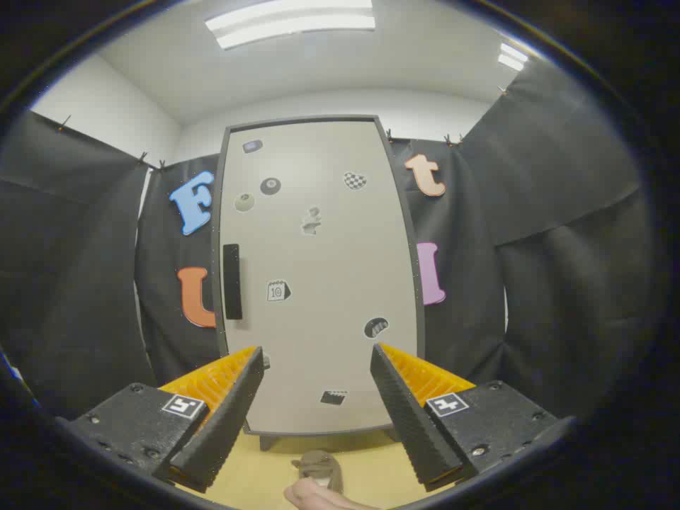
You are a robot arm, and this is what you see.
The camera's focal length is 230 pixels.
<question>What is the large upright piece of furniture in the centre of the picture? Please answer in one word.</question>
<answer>Cabinet</answer>
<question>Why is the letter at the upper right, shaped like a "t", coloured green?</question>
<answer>It is not green; it is peach-orange.</answer>
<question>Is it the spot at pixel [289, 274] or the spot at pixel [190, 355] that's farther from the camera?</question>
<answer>spot at pixel [190, 355]</answer>
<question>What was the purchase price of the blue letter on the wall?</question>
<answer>The photo cannot show that.</answer>
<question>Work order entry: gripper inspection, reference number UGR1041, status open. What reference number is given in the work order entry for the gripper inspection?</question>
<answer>The reference number given is UGR1041.</answer>
